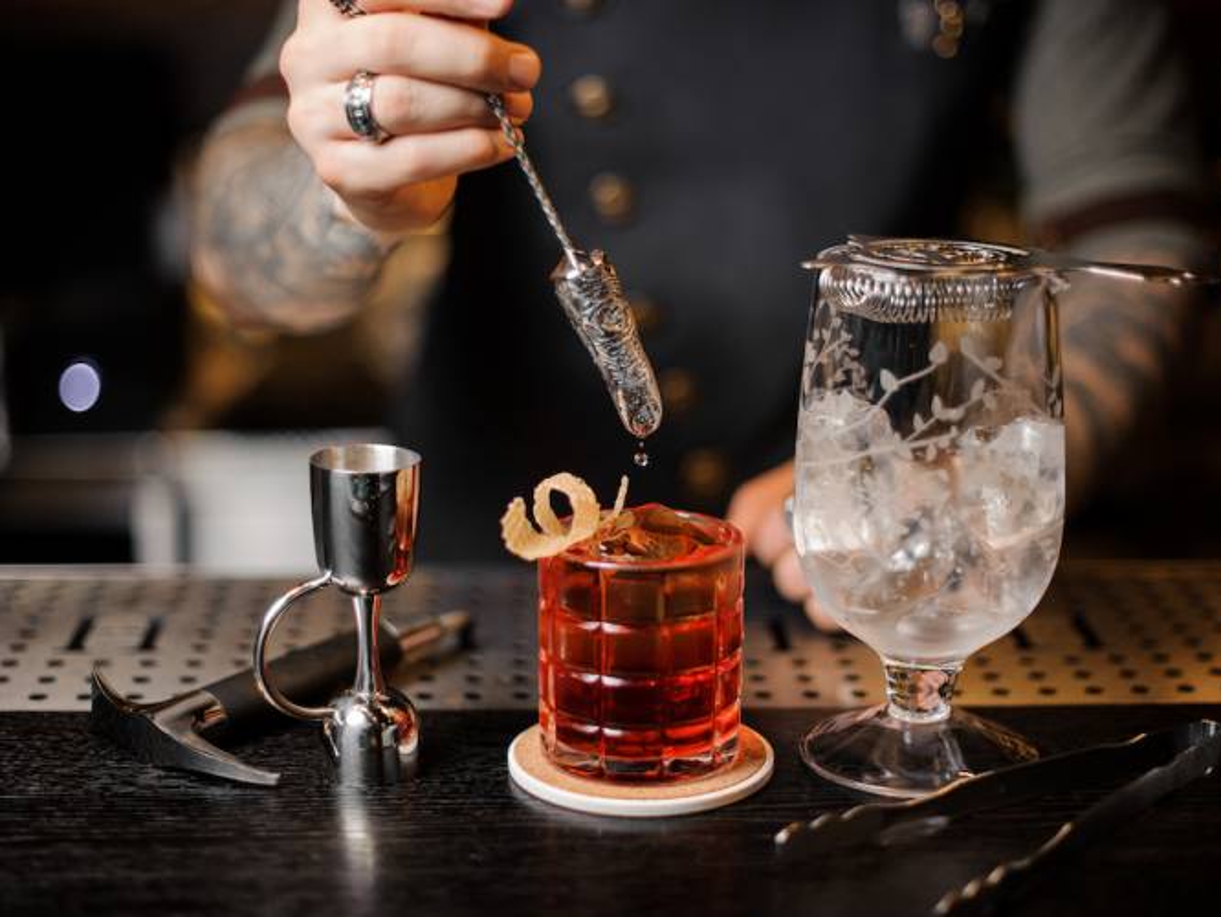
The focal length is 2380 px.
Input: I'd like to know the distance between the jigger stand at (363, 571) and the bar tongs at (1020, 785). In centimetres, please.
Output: Approximately 26.0 centimeters
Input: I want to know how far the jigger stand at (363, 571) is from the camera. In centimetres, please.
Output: Approximately 90.3 centimeters
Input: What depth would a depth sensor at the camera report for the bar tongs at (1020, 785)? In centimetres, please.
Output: Approximately 88.4 centimeters
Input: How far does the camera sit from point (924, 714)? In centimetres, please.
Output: Approximately 94.9 centimeters
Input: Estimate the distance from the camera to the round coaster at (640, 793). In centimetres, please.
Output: Approximately 89.2 centimeters
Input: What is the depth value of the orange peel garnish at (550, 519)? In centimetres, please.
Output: Approximately 90.1 centimeters
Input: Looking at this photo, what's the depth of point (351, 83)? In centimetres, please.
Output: Approximately 98.6 centimeters
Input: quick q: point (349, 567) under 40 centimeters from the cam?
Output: No
